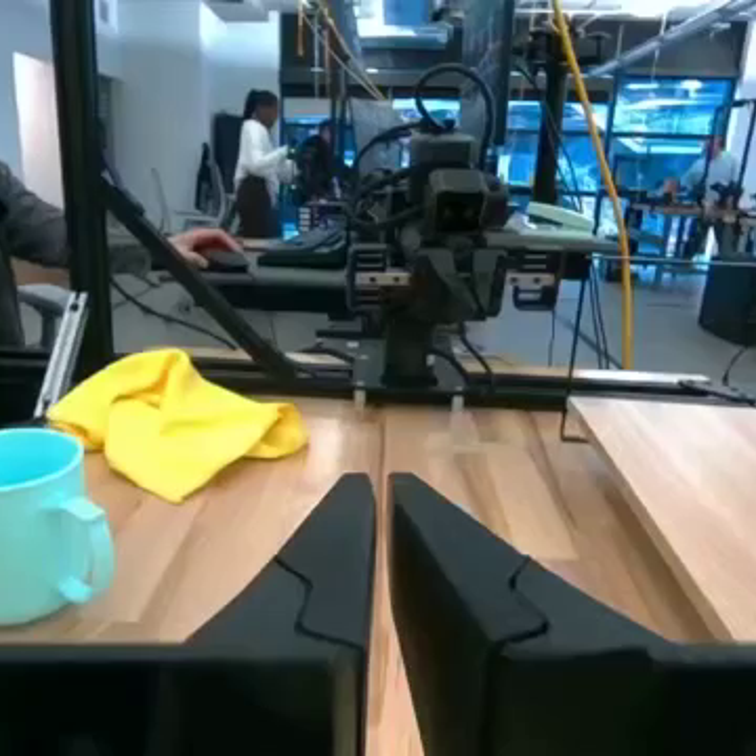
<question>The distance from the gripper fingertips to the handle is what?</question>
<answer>31.0 centimetres.</answer>
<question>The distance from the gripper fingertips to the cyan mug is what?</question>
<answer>30.0 centimetres.</answer>
